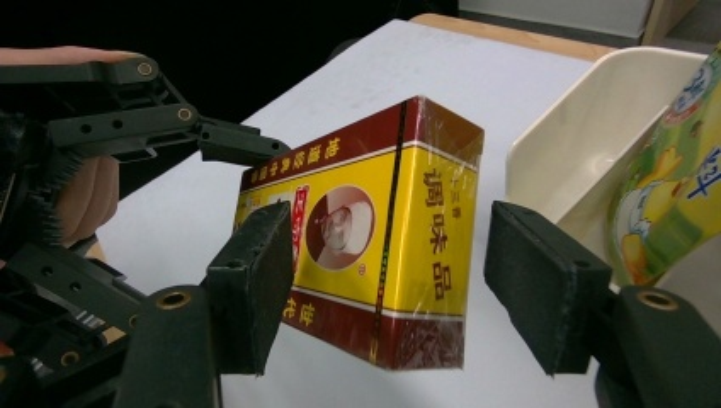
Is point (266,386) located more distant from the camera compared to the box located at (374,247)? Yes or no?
Yes.
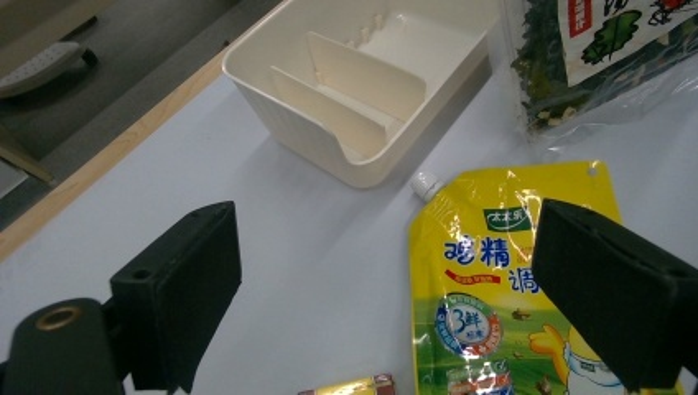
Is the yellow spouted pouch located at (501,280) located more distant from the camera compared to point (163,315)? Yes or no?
Yes.
